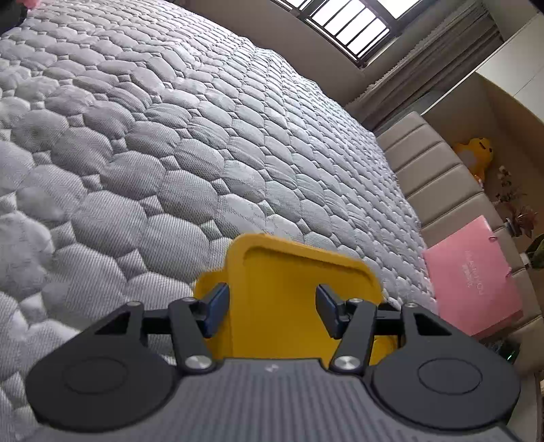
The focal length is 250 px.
Q: depth of the grey quilted mattress near <153, 153>
Measure in inches.
A: 10.9 in
Q: Work out how far the spot at <429, 115> is from the yellow plush toy near <474, 153>. Measure in inches.
A: 15.8 in
Q: Given 20 in, is the beige padded headboard near <425, 170> nearer the camera than that? Reply YES or NO.
A: NO
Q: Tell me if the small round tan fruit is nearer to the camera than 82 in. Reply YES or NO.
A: No small round tan fruit visible
